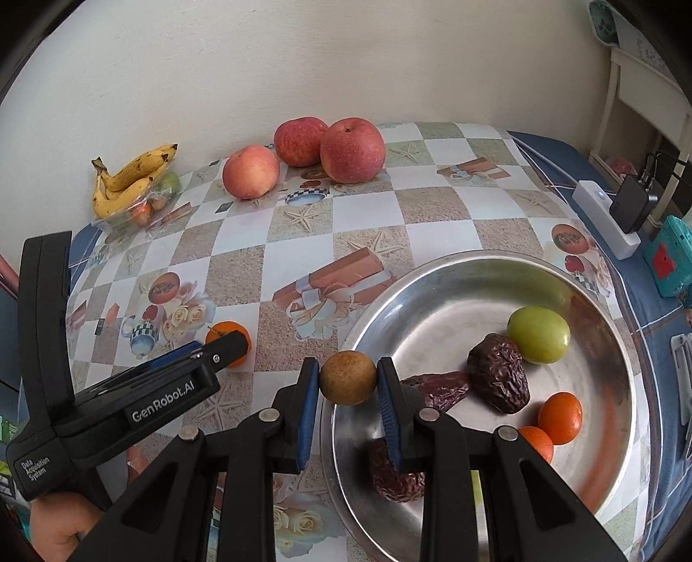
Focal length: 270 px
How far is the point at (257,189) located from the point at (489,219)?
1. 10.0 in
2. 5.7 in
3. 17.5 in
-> 1
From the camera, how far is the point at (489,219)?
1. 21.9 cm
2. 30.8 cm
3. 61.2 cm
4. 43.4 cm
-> 1
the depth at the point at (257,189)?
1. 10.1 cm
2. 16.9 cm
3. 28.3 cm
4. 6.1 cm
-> 3
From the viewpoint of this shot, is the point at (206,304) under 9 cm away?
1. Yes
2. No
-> 2
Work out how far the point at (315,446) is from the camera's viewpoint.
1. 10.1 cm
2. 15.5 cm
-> 2
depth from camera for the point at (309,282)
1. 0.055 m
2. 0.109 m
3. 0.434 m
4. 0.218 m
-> 4
